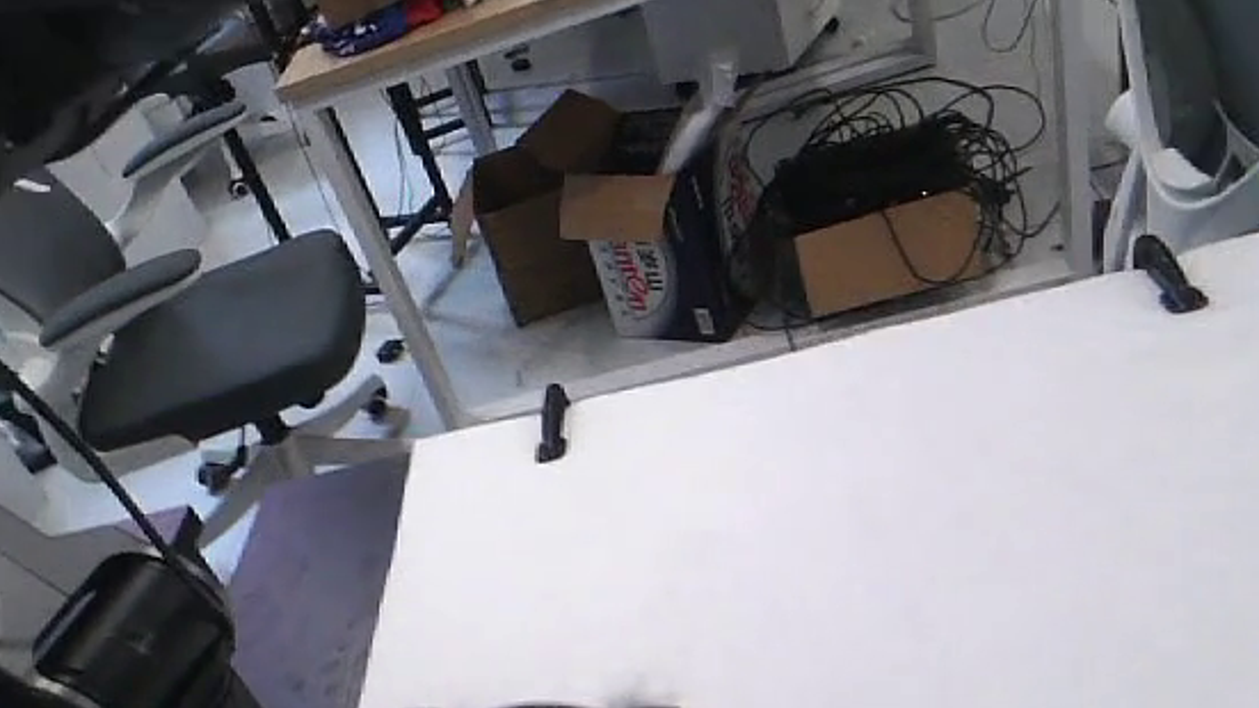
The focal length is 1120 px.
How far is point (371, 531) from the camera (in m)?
0.80
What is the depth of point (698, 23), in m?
3.12
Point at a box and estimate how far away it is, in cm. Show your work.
Position in the image: (512, 188)
Endpoints: (519, 323), (540, 118)
Size in the image = sqrt((540 - 519)^2 + (323 - 118)^2) = 206 px
True size ≈ 46.9 cm
Distance = focal length * true size / size in the image = 1120 * 46.9 / 206 = 255.0 cm
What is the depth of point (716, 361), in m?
2.22
